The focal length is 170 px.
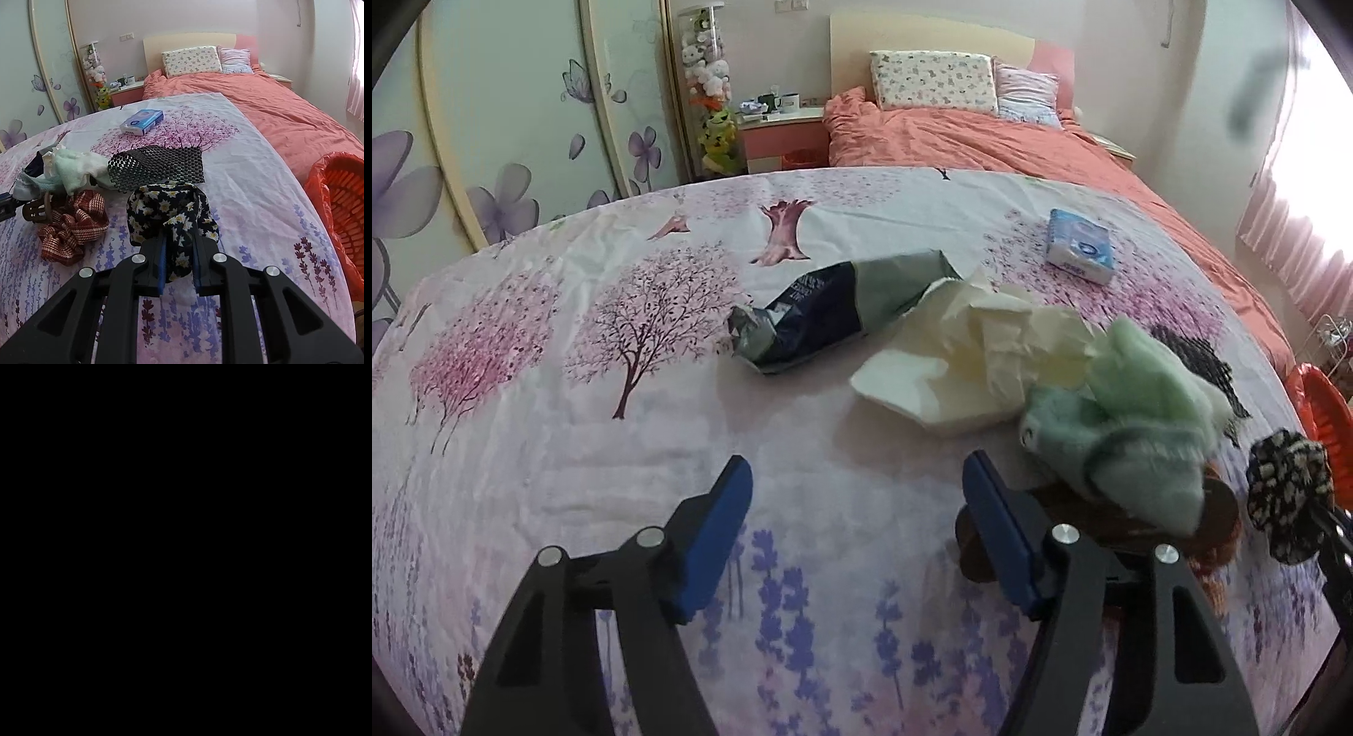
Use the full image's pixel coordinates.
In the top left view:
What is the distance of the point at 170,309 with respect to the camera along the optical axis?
0.344ft

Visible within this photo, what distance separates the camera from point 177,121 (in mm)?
307

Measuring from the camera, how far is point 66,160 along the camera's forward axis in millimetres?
156

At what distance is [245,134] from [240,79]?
1637 millimetres

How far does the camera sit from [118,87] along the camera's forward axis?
169.7 cm

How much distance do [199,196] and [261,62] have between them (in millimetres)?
2696

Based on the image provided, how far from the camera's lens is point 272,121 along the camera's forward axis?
80.7cm

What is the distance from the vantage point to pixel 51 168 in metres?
0.189

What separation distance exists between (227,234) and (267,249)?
0.039 m

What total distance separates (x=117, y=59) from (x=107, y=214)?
89.51 inches

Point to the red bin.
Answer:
(359, 223)

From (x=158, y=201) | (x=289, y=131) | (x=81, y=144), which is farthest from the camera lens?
(x=289, y=131)

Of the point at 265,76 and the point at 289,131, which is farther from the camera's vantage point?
the point at 265,76

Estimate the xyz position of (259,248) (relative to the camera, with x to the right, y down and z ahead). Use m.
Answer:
(0.068, 0.058, 0.131)

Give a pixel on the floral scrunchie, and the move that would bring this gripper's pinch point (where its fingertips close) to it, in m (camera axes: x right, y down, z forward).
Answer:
(171,213), offset (-0.006, -0.017, -0.020)

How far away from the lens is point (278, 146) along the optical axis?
0.621 m

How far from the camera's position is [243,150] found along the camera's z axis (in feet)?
0.739

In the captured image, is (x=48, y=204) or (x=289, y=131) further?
(x=289, y=131)

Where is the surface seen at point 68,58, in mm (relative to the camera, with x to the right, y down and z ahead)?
(-1315, -1446, 1286)
